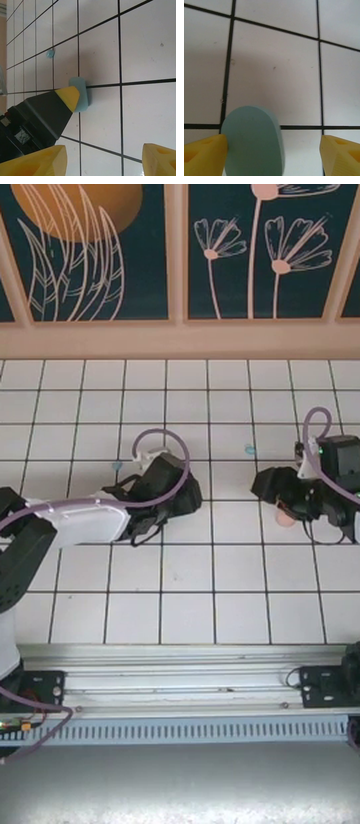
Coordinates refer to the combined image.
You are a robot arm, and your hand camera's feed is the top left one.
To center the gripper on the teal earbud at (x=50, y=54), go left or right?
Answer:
left
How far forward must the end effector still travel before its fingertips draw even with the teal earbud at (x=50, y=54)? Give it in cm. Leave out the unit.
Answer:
30.1
